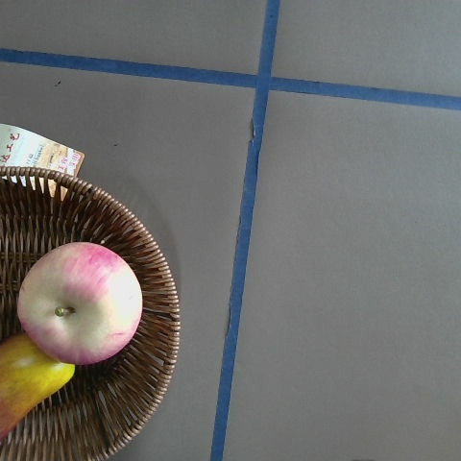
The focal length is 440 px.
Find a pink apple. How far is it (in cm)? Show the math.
Pixel: (80, 298)
Endpoints: (41, 257), (120, 349)
Span in pixels = √((120 − 41)² + (349 − 257)²) = 121 px
Physical span ≈ 7.9 cm
Distance from the camera = focal length × physical span ÷ span in pixels = 440 × 7.9 ÷ 121 = 28.7 cm
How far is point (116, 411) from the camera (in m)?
0.34
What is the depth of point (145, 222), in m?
0.35
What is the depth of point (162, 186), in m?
0.35
